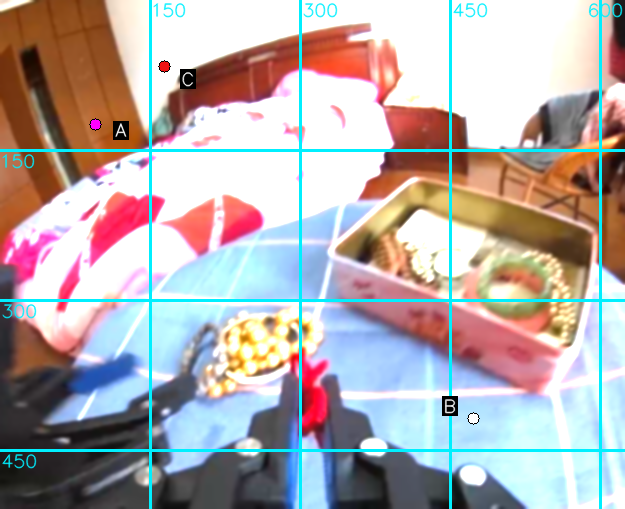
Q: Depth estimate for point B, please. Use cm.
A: 16.3 centimetres
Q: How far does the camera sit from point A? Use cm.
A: 256.2 centimetres
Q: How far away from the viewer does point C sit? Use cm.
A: 260.4 centimetres
